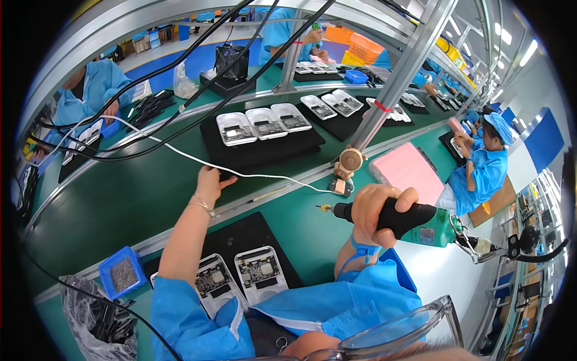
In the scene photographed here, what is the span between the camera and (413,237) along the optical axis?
0.513ft

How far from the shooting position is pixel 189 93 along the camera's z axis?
2.013 feet

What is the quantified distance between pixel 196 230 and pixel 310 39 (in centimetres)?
95.8

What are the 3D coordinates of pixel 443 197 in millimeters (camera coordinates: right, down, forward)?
(950, 39, 885)

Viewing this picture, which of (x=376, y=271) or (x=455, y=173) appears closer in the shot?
(x=376, y=271)

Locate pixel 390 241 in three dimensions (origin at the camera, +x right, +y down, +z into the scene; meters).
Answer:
(0.103, 0.053, 0.172)

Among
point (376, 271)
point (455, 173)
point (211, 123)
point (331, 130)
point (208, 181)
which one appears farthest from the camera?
point (455, 173)

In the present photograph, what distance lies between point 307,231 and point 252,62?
1180 millimetres

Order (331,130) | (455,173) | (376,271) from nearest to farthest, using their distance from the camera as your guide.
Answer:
(376,271), (331,130), (455,173)

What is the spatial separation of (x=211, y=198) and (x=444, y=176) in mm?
1281

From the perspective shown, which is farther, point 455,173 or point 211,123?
point 455,173

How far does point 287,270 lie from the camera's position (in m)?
0.397

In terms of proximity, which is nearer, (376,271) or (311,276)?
(376,271)

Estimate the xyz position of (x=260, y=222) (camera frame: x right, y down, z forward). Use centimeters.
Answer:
(-8.2, 7.8, 45.2)

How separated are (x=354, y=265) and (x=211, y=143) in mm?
487

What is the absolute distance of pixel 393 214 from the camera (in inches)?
6.93

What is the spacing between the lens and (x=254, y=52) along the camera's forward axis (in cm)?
99.2

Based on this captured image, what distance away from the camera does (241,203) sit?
0.477 meters

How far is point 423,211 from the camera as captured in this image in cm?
14.7

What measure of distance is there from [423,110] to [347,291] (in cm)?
139.6

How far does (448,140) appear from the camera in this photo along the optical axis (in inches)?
34.05

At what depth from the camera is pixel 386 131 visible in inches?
30.41

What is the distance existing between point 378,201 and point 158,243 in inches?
17.73
